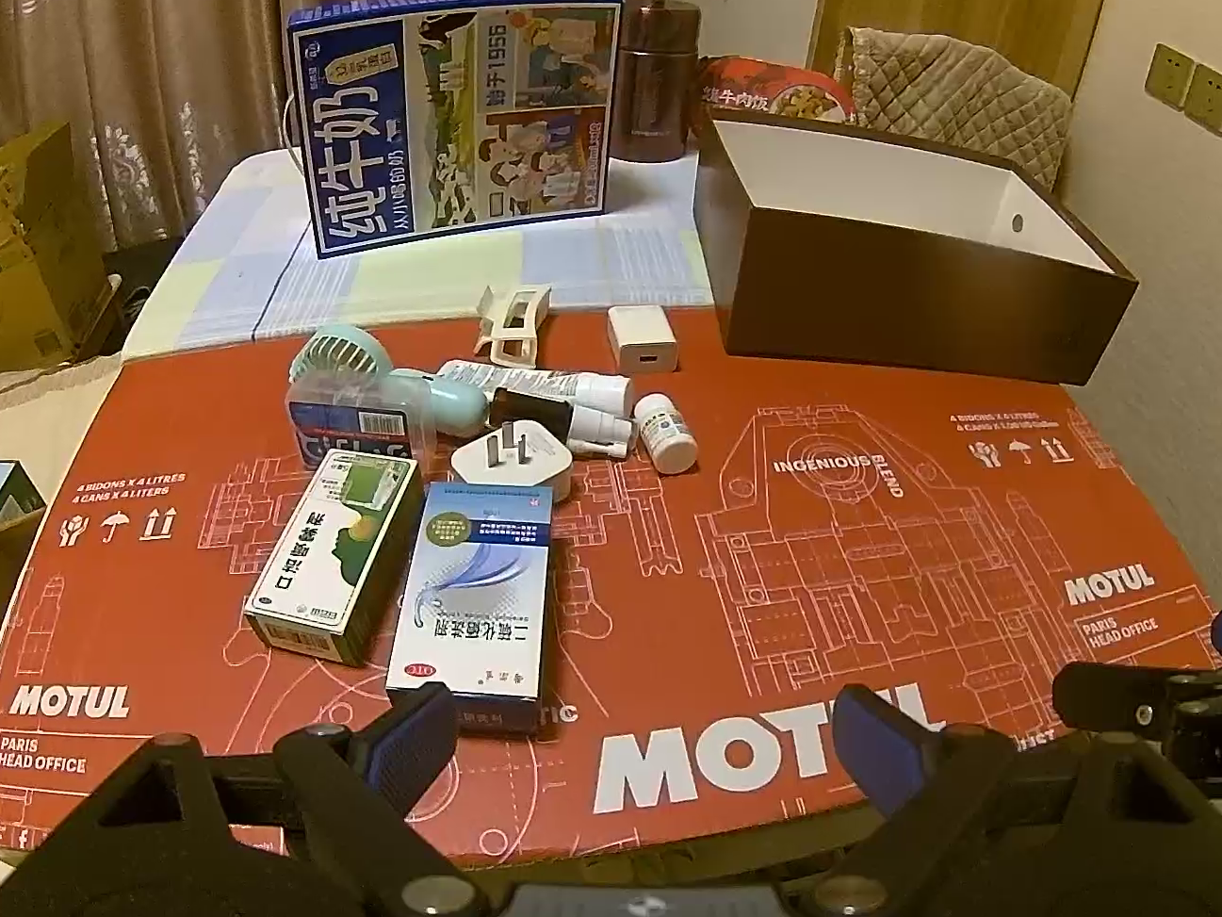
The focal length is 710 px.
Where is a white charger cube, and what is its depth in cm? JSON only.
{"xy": [642, 339], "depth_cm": 47.0}
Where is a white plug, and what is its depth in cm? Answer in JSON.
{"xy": [513, 463], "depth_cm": 37.7}
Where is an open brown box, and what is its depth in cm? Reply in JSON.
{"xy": [911, 300], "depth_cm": 46.9}
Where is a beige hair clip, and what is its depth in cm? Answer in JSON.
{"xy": [513, 325], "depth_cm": 46.5}
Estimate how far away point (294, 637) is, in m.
0.302
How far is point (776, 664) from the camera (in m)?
0.339
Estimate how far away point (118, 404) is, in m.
0.426
